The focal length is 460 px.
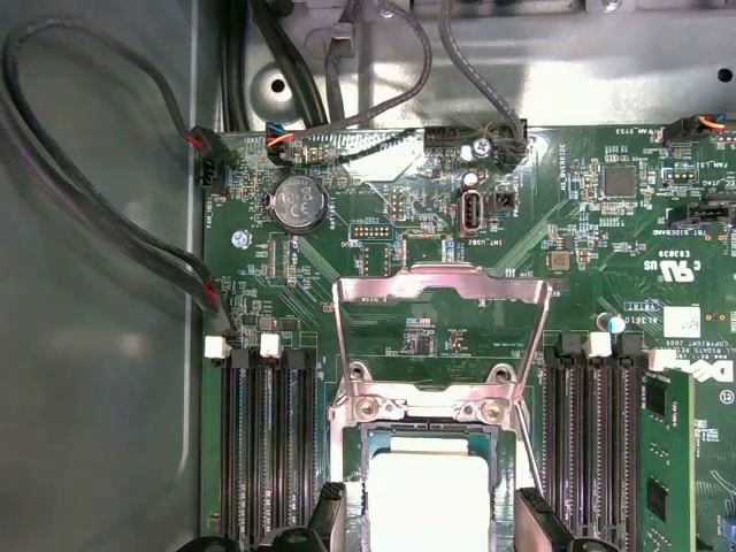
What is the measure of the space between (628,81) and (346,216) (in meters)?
0.129

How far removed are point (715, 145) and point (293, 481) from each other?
210 millimetres

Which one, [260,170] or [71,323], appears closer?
[71,323]

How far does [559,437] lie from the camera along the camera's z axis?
17.7cm

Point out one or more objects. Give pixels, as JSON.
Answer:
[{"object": "cpu cover", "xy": [442, 280]}]

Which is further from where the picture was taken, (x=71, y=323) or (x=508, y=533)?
(x=508, y=533)

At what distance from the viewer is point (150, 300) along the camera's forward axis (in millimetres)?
159

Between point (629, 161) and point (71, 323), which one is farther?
point (629, 161)

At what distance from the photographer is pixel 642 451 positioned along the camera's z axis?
168 mm

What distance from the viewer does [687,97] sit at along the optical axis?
0.182m

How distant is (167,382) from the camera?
0.168 meters

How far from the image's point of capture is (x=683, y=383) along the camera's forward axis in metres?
0.147

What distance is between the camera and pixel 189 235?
176 mm

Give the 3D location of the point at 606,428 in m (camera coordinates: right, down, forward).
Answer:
(0.091, 0.056, 0.174)

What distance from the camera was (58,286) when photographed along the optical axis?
4.77 inches

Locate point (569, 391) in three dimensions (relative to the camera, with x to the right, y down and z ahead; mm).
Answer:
(78, 42, 176)

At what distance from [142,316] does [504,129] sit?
14.9 cm
